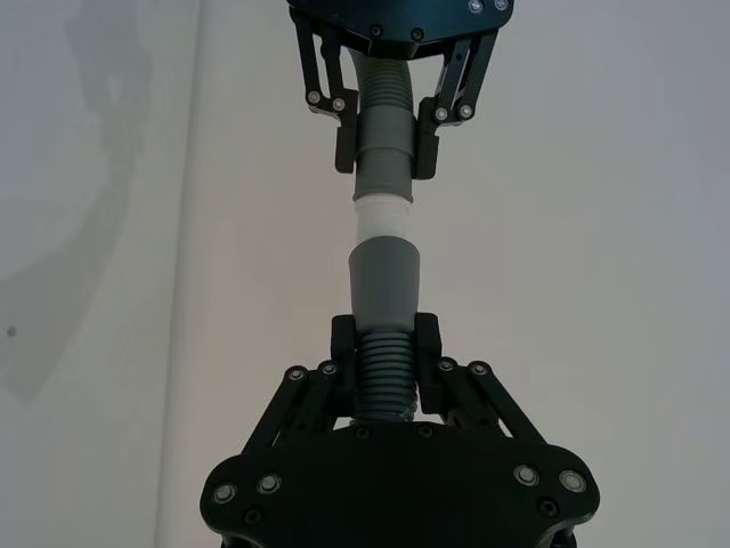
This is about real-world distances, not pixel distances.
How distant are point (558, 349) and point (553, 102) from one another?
9.91 inches

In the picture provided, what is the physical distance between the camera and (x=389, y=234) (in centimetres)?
16.8

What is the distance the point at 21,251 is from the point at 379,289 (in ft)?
0.753

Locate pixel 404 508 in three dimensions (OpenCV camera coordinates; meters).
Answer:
(0.008, 0.050, 0.095)

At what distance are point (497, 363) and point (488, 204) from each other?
153mm

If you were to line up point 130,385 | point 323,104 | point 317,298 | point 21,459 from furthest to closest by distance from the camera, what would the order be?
1. point 317,298
2. point 130,385
3. point 21,459
4. point 323,104

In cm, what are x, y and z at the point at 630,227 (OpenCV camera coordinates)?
(25.7, -4.5, 43.5)

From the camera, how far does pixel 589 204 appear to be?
44.0 centimetres

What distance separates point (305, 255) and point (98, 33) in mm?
241

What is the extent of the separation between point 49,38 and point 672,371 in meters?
0.551

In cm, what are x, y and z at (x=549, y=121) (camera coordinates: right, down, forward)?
(18.6, -15.6, 45.6)

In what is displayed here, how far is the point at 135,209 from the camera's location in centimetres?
34.2

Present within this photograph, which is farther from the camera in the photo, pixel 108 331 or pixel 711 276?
pixel 711 276

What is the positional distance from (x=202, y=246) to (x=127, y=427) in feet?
0.560

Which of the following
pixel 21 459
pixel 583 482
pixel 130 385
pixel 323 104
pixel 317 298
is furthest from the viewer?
pixel 317 298

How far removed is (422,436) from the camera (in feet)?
0.368

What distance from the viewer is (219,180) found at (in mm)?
451

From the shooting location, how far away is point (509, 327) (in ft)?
1.385

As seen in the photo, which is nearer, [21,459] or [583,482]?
[583,482]

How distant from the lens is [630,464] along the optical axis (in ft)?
1.300

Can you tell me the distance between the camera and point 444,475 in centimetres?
10.2

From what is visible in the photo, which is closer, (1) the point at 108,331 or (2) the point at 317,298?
(1) the point at 108,331

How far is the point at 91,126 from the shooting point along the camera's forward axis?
0.304 m
